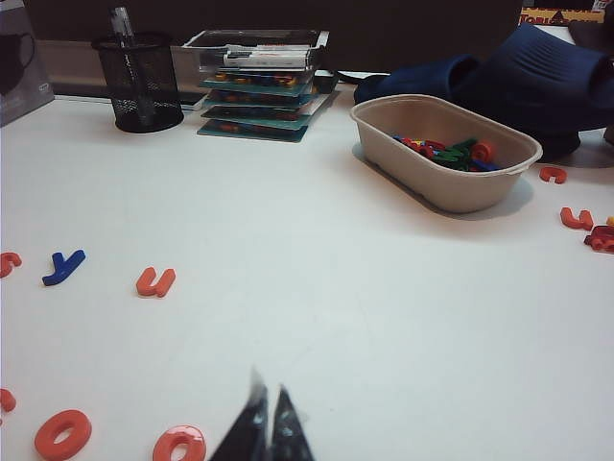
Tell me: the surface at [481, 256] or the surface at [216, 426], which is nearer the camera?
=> That's the surface at [216, 426].
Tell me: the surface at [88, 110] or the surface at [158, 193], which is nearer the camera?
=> That's the surface at [158, 193].
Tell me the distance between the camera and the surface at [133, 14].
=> Estimated at 690 mm.
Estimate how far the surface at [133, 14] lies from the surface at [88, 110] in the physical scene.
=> approx 198 mm
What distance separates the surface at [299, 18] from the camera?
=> 638 mm or so.
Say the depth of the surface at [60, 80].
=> The surface at [60, 80] sits about 724 mm away.
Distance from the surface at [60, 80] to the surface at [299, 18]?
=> Just about 411 mm.
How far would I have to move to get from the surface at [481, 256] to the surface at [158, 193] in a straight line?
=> About 294 mm apart.
